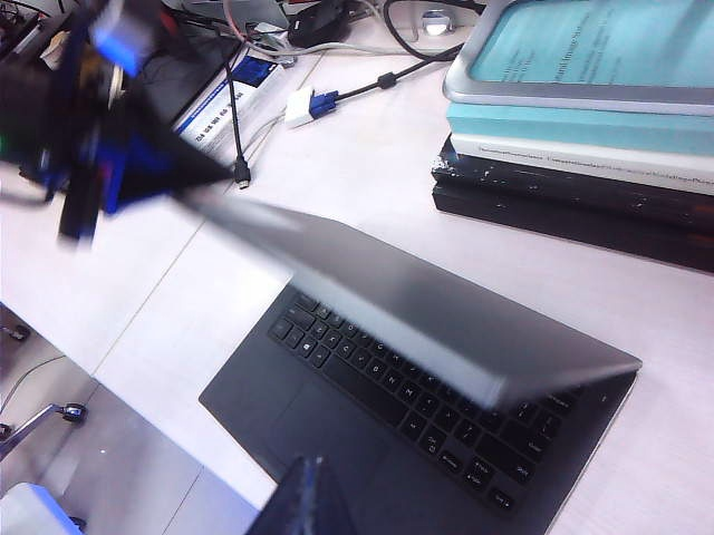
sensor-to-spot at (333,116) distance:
67.9 centimeters
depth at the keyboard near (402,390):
41.4 centimeters
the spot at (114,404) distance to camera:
171.3 centimeters
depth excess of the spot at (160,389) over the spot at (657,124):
20.4 centimeters
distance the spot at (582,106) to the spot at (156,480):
152.9 centimeters
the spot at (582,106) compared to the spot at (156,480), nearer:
the spot at (582,106)
